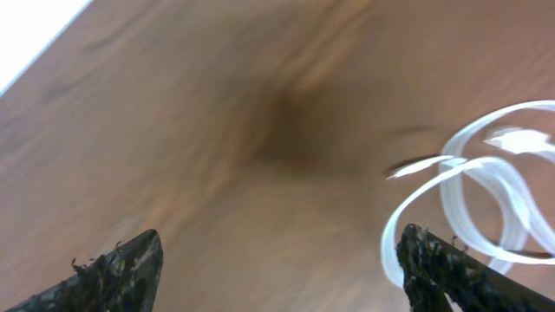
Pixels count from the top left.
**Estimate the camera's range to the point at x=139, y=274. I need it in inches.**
3.3

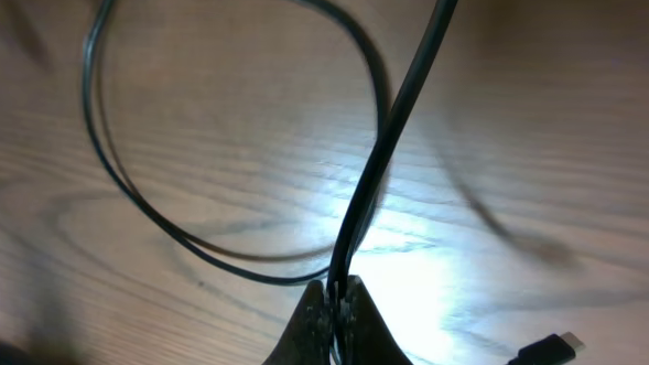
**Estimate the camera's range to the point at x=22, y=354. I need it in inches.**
13.7

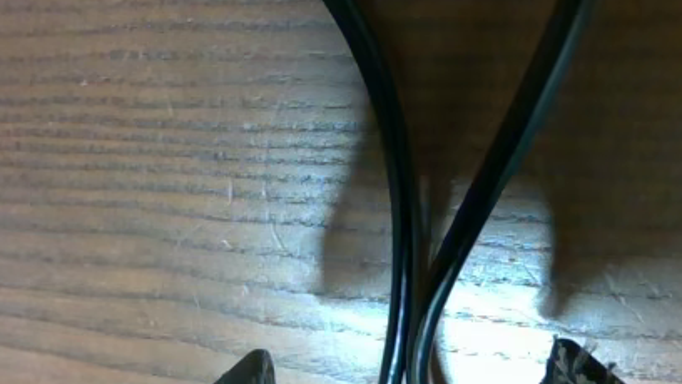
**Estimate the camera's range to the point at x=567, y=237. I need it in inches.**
3.7

